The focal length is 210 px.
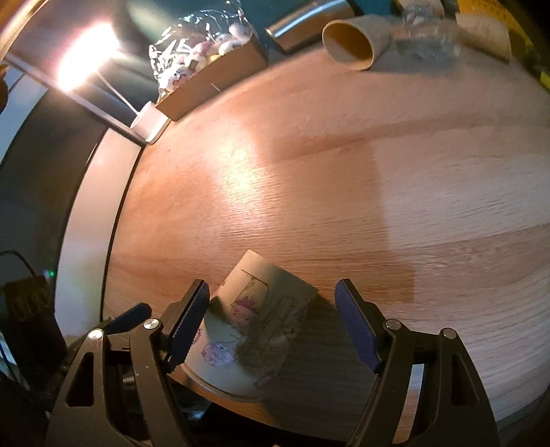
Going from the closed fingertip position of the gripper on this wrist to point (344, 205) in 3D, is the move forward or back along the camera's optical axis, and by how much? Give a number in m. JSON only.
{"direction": "forward", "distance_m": 0.022}

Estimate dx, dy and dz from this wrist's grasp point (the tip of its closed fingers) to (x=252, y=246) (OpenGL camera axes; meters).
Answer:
(-0.019, 0.018, -0.052)

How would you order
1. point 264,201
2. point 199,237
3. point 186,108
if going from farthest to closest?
1. point 186,108
2. point 199,237
3. point 264,201

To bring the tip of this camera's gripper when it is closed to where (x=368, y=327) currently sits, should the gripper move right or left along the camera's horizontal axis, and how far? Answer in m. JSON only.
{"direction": "right", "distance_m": 0.037}

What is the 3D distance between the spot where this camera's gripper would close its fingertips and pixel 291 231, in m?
0.051

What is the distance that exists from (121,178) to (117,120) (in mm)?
164

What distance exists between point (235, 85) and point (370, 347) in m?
0.413

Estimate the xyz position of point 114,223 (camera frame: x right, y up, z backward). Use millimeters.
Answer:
(-379, 5, -406)

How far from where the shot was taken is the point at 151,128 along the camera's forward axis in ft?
1.419

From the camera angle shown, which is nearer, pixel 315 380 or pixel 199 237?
pixel 315 380

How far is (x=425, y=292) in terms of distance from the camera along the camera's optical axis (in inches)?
4.00

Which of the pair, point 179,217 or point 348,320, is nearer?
point 348,320

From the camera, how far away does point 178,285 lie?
0.216 meters

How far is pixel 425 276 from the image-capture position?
0.105 meters

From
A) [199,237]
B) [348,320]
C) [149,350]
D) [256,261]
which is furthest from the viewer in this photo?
[199,237]

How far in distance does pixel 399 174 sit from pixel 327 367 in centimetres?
14.7

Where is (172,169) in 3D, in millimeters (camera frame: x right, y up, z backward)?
(-170, 95, -322)

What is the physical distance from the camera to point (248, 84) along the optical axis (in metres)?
0.301

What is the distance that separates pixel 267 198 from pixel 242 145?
92mm

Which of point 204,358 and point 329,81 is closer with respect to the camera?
point 204,358

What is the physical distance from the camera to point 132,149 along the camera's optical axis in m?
0.456

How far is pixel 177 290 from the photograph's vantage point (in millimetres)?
214

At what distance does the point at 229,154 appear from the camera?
0.247 meters

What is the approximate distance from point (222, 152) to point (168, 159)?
16.4 centimetres

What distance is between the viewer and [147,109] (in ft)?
1.327

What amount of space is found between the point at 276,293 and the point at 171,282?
17.2 cm

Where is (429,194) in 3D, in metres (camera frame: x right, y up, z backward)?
(0.110, 0.022, -0.118)
